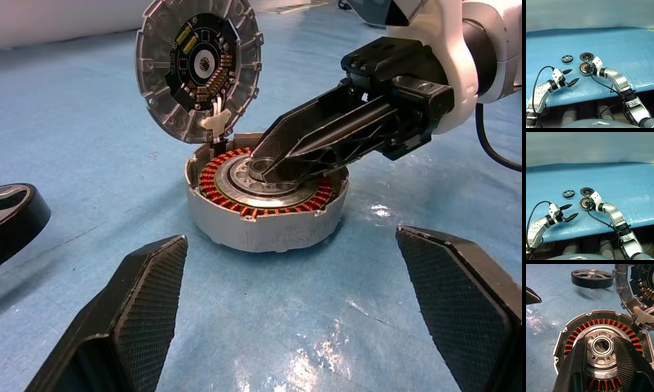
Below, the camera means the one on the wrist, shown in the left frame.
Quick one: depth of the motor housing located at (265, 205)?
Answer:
16.4 centimeters
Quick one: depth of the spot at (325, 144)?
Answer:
15.4 centimeters
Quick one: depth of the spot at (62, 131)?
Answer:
27.1 centimeters
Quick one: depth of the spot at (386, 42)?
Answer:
16.6 centimeters
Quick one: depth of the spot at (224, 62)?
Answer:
19.5 centimeters
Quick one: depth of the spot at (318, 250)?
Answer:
18.0 centimeters
